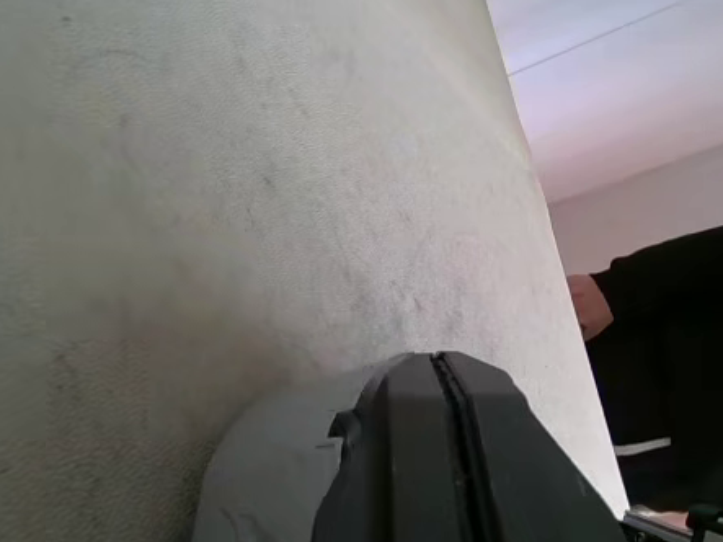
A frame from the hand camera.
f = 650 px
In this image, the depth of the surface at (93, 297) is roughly 3.7 in.
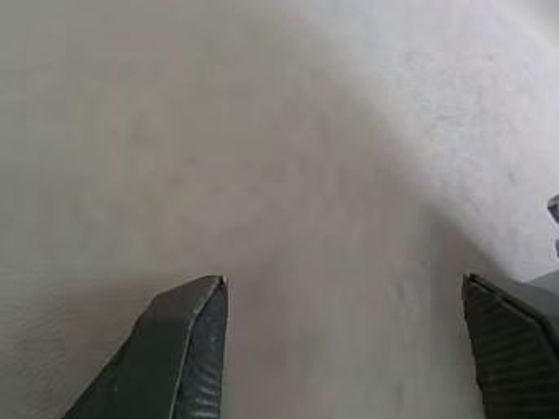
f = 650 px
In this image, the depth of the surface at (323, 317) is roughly 5.0 in.
